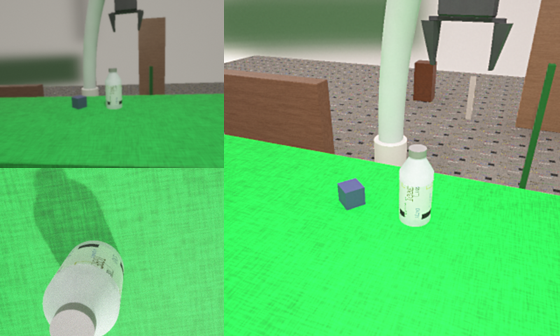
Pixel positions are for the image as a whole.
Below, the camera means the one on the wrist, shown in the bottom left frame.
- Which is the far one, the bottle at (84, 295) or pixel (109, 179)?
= pixel (109, 179)
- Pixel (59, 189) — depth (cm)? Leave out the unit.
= 38.4
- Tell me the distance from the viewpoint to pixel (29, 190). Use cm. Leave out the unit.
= 38.7
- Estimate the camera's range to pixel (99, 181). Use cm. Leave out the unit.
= 38.0
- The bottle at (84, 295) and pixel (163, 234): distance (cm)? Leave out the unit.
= 13.6
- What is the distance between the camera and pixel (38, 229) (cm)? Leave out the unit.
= 39.5
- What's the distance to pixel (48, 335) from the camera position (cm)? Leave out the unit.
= 42.2
